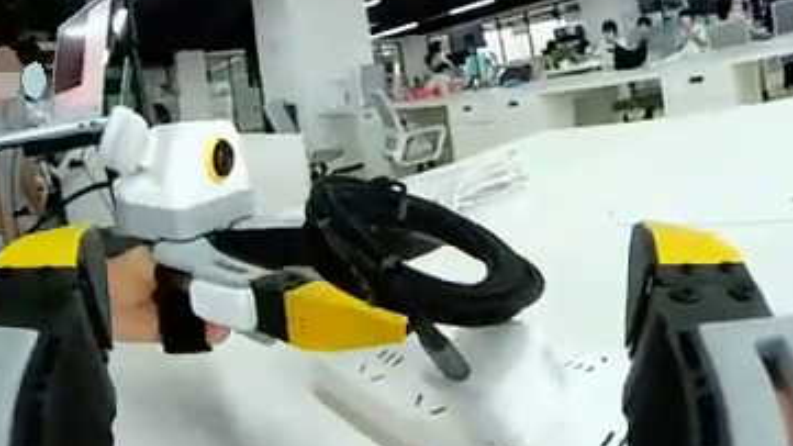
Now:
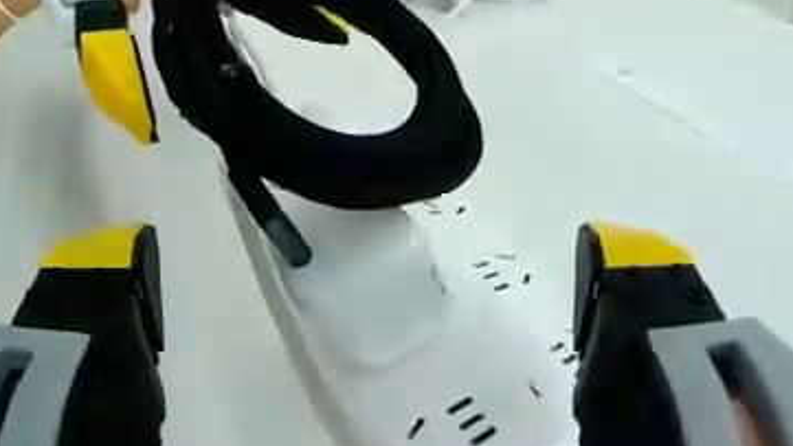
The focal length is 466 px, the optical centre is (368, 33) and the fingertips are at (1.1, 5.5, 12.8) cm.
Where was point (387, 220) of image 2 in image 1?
[509, 331]
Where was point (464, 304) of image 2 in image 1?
[571, 385]
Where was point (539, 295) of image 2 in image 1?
[614, 368]
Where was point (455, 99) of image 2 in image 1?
[513, 255]
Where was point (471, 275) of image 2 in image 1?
[565, 370]
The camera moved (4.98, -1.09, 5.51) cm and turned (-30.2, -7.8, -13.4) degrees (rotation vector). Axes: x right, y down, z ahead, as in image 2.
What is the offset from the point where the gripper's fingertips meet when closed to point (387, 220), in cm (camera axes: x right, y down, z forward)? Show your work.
Same point in image 1: (509, 331)
Lens distortion: too large to triangulate
Estimated depth ~ 10.9 cm
Right of the camera ~ 0.5 cm
Down from the camera ~ 4.6 cm
From the fingertips = (right, down, depth) - fingertips = (0.5, 4.6, 10.9) - (1.1, 5.5, 12.8) = (-0.6, -0.9, -1.9) cm
Would the fingertips close on that exact spot? yes
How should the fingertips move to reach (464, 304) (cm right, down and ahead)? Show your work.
Same point in image 1: (571, 385)
Lens distortion: too large to triangulate
Estimated depth ~ 13.4 cm
Right of the camera ~ 3.2 cm
Down from the camera ~ 9.1 cm
From the fingertips = (right, down, depth) - fingertips = (3.2, 9.1, 13.4) - (1.1, 5.5, 12.8) = (2.1, 3.6, 0.6) cm
Would the fingertips close on that exact spot? no
